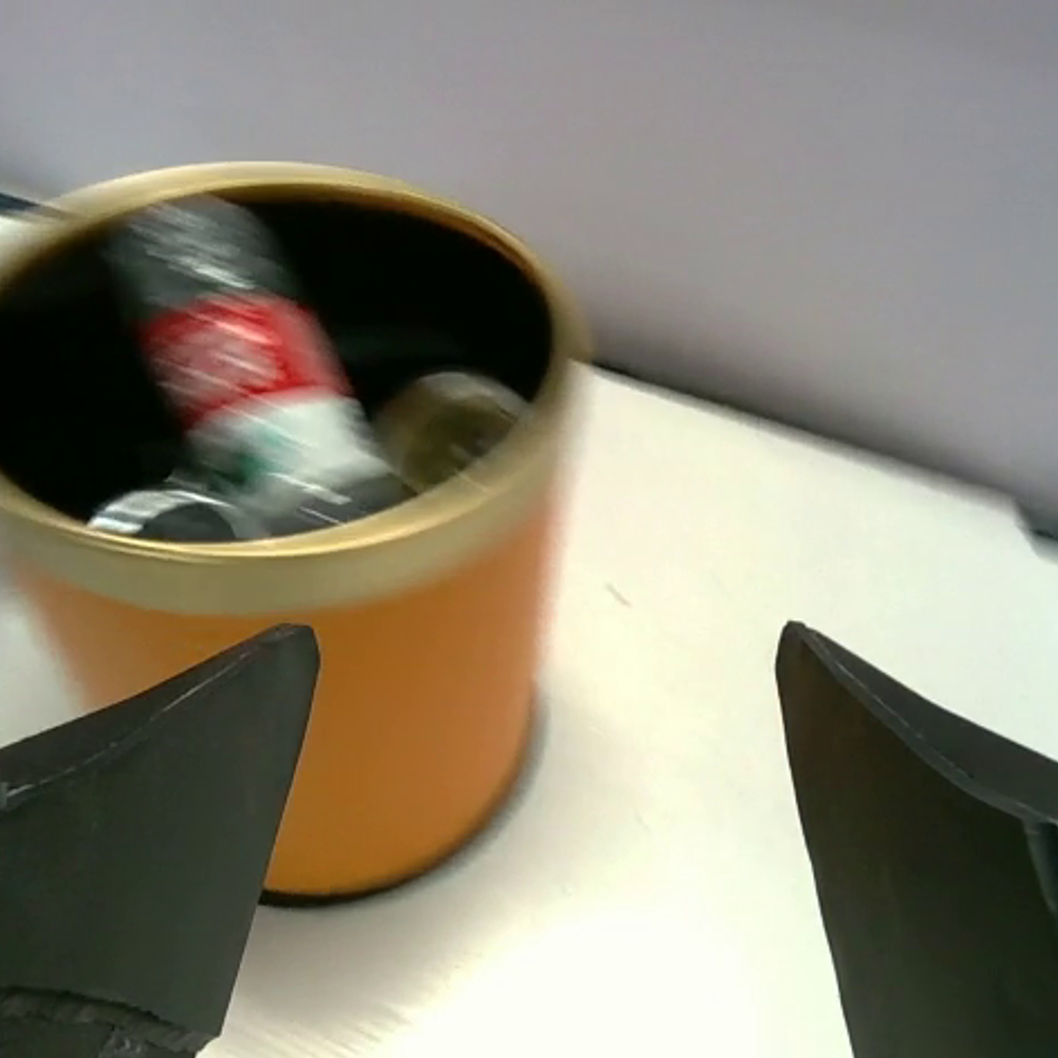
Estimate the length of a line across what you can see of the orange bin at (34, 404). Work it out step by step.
True size ≈ 23.0 cm
Edge pixels: (79, 682), (548, 272)
Size in the image = √((548 − 79)² + (682 − 272)²) = 623 px
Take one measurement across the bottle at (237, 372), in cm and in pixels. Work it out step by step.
True size ≈ 6.5 cm
Edge pixels: (173, 407), (320, 328)
Size in the image = √((320 − 173)² + (407 − 328)²) = 167 px
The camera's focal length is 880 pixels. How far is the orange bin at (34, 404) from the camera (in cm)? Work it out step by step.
Distance = focal length × true size / size in the image = 880 × 23.0 / 623 = 32.5 cm
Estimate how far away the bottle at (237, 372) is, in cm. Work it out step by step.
Distance = focal length × true size / size in the image = 880 × 6.5 / 167 = 34.3 cm
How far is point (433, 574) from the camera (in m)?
0.276
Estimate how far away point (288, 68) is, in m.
0.665
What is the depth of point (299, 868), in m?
0.398
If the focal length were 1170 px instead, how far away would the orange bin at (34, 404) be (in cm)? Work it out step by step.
Distance = focal length × true size / size in the image = 1170 × 23.0 / 623 = 43.2 cm
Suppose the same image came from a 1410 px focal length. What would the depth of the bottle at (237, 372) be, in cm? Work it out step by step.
Distance = focal length × true size / size in the image = 1410 × 6.5 / 167 = 54.9 cm
